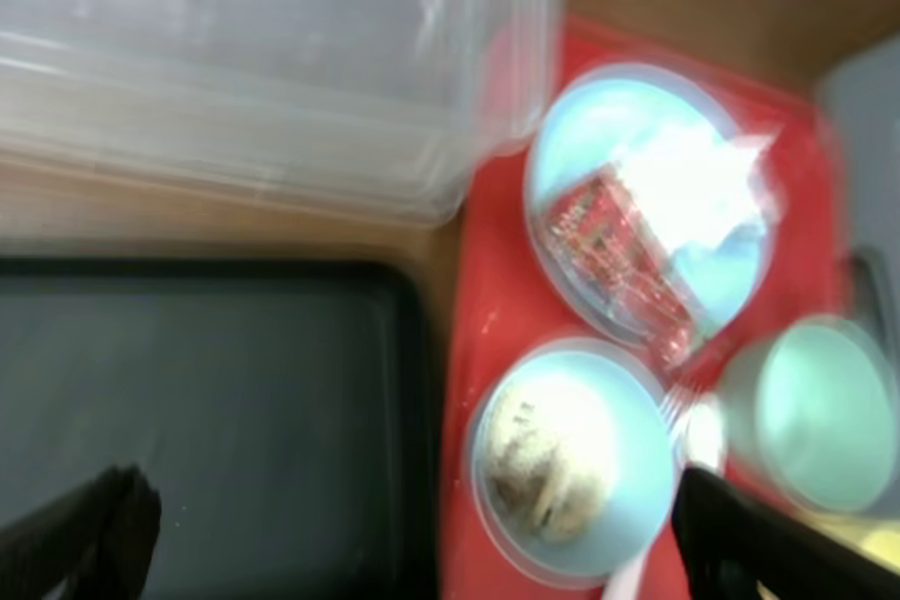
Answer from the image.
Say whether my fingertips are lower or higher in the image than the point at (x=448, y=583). Higher
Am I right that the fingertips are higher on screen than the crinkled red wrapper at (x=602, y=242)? No
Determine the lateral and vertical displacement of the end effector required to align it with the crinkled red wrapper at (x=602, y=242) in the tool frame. 11.4 cm to the right and 4.1 cm down
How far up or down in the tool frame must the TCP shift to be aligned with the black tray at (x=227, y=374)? 8.3 cm down
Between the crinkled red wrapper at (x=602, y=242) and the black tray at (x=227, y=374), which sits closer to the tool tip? The black tray
